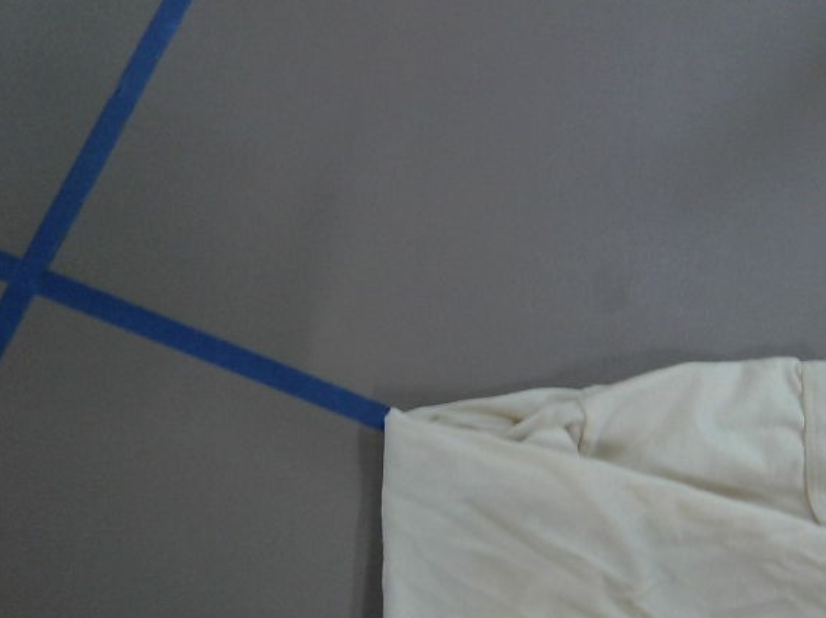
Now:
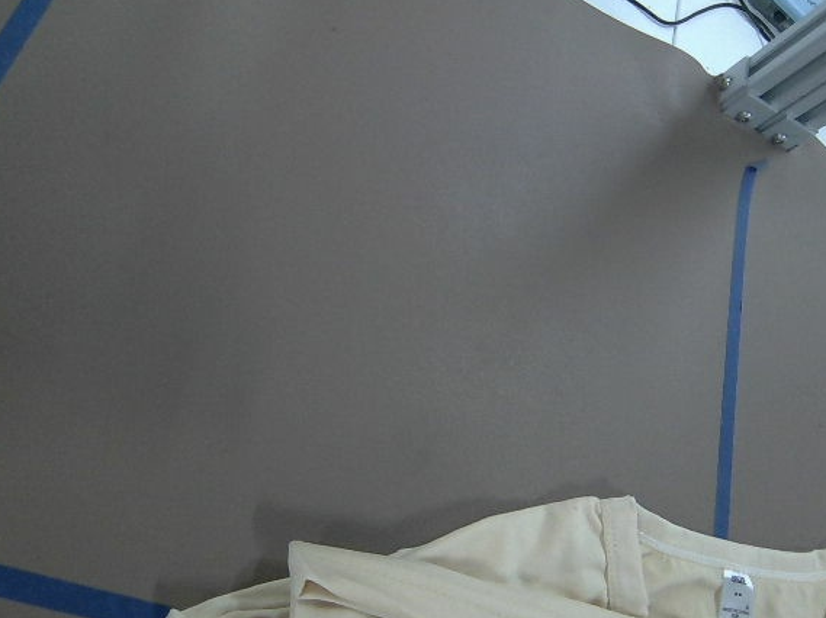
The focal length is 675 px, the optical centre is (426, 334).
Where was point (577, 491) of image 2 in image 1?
[775, 351]
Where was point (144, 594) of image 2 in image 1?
[363, 391]
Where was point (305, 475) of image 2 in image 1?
[507, 303]
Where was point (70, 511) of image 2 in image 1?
[301, 312]
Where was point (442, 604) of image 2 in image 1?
[634, 439]
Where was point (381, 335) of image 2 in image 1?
[581, 178]
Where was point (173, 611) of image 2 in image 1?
[394, 410]
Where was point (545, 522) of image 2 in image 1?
[742, 377]
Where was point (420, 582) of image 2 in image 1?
[614, 415]
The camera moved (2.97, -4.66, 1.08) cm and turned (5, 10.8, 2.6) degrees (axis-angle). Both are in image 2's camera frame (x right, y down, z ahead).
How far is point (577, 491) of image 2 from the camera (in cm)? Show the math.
Match in image 1: (775, 351)
Lens distortion: small
Corrected for the turn = (775, 351) rotated by (-5, -10.8, -2.6) degrees = (629, 395)
Parallax in y = 395 - 491 = -96 px
Pixels from centre = 395 - 334 = 61 px
Depth = (focal length * move down - pixels from centre * move ahead) / parallax = (675 * (-4.66) - 61 * 1.08) / (-96) = (-3145.5 - 65.88) / (-96) = -3211.38 / (-96) = 33.5 cm
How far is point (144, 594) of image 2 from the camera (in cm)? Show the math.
Match in image 1: (363, 391)
Lens distortion: small
Corrected for the turn = (363, 391) rotated by (-5, -10.8, -2.6) degrees = (233, 460)
Parallax in y = 460 - 594 = -134 px
Pixels from centre = 460 - 334 = 126 px
Depth = (focal length * move down - pixels from centre * move ahead) / parallax = (675 * (-4.66) - 126 * 1.08) / (-134) = (-3145.5 - 136.08) / (-134) = -3281.58 / (-134) = 24.5 cm
